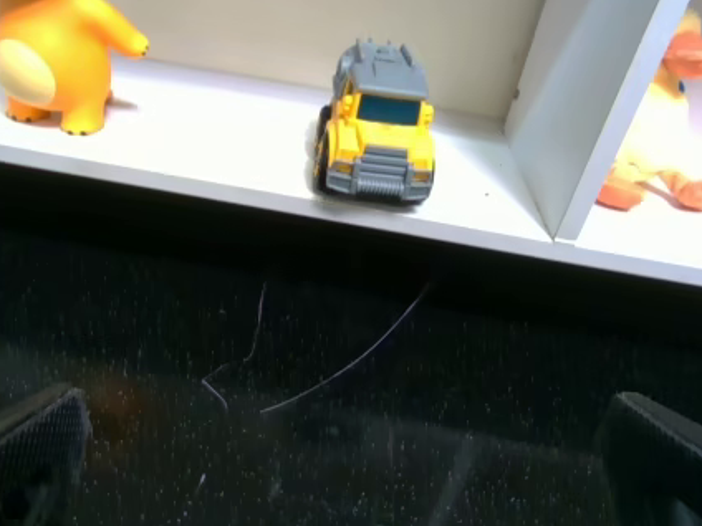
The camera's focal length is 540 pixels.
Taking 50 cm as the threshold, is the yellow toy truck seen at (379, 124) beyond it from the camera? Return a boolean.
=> false
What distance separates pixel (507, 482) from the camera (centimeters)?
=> around 27 cm
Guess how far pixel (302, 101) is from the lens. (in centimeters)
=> around 42 cm
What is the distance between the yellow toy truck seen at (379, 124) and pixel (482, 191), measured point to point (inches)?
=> around 4 in
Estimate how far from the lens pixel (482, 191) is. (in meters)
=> around 0.34 m
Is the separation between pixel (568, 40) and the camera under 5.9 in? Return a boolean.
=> false
